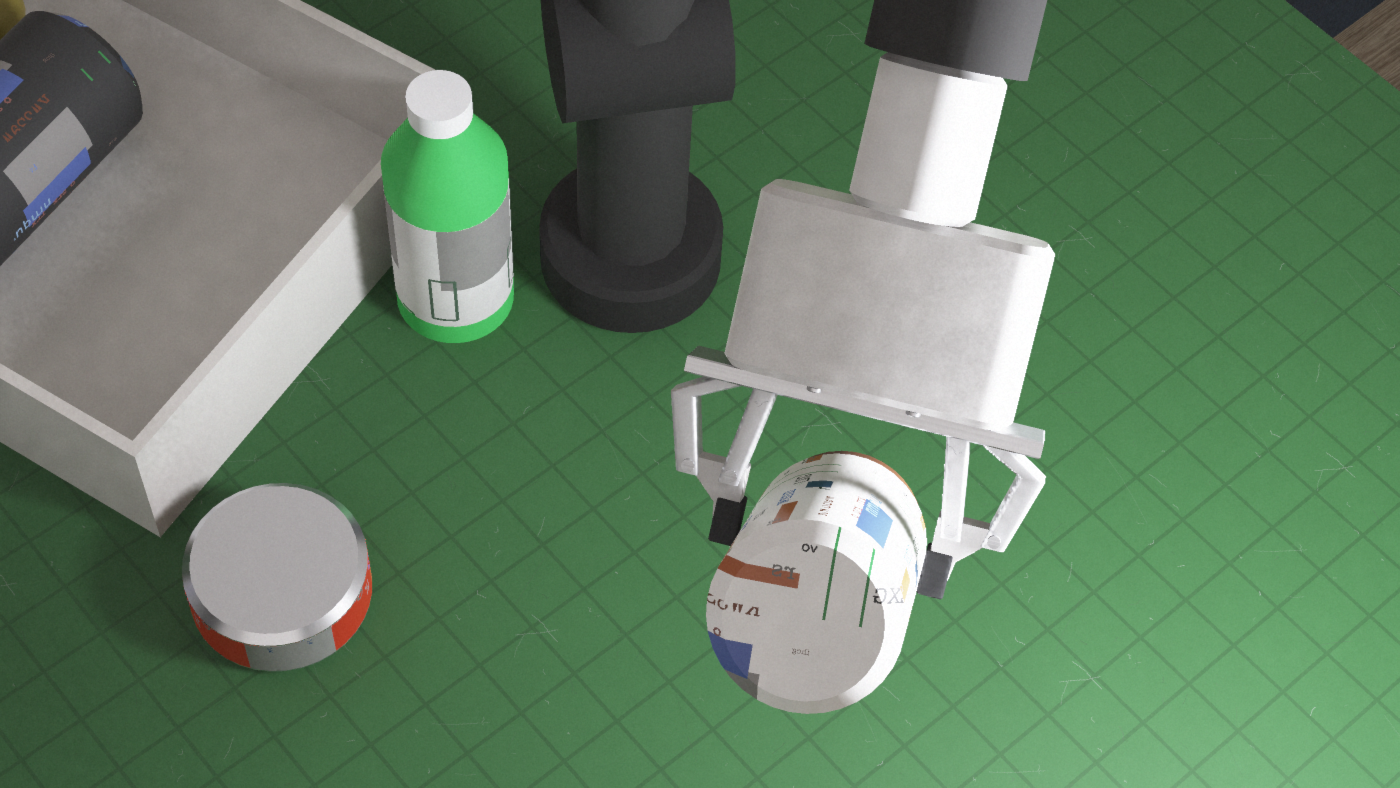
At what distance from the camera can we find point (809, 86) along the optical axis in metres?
1.293

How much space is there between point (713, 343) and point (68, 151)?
0.337m

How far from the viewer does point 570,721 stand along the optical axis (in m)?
1.086

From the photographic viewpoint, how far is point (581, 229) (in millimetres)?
1183

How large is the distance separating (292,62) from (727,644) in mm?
603

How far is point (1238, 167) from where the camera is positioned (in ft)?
4.181

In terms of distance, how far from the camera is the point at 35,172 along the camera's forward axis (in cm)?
116.7

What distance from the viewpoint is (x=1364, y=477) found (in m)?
1.173

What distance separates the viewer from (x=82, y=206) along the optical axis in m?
1.226

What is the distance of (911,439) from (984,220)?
5.66 inches

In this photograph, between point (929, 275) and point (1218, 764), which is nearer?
point (929, 275)

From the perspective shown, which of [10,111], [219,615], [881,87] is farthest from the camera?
[10,111]

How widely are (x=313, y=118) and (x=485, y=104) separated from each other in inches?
3.64

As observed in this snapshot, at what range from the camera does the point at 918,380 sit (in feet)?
2.556

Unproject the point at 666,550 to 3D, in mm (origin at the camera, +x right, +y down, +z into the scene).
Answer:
(-16, 75, 1135)

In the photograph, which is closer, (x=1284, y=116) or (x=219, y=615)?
(x=219, y=615)

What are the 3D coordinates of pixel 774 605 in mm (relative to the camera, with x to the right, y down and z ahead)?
(24, 67, 749)
